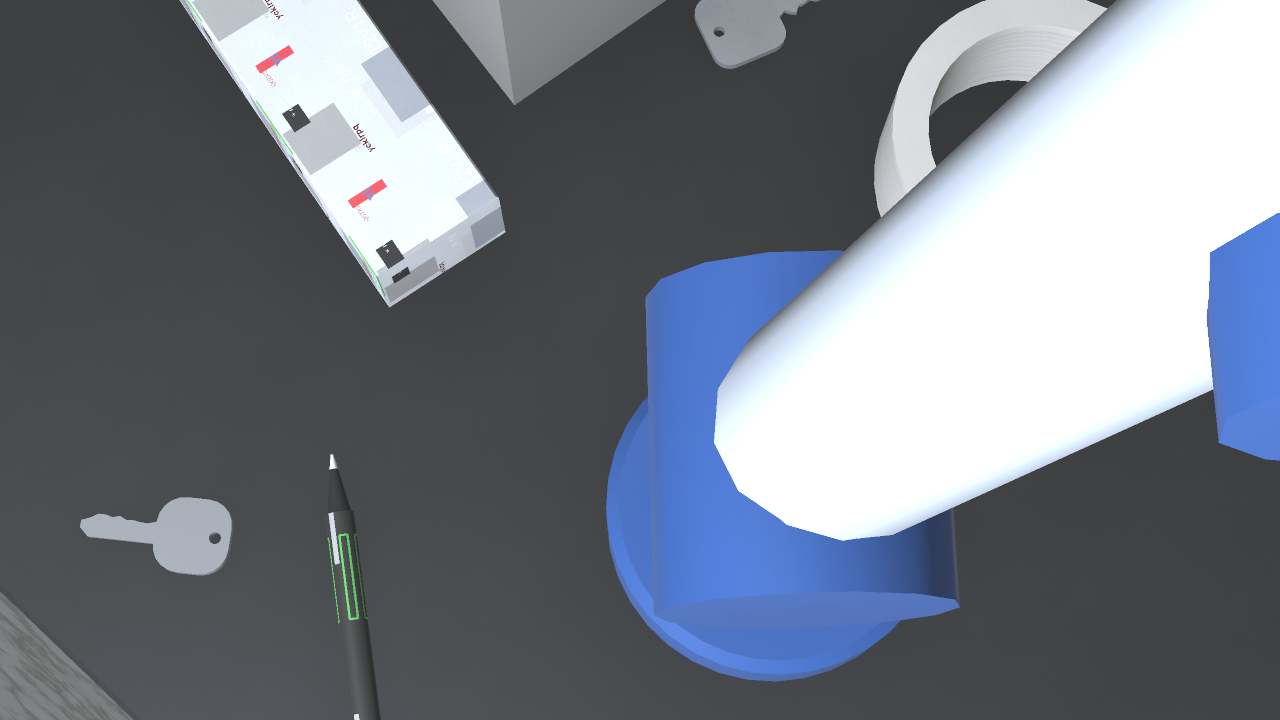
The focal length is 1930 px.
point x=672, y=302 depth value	52.3 centimeters.
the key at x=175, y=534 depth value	64.6 centimeters.
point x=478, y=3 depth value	63.1 centimeters.
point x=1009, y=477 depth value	41.5 centimeters.
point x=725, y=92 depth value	68.9 centimeters.
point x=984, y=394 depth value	36.1 centimeters.
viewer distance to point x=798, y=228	67.7 centimeters.
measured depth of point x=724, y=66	69.0 centimeters.
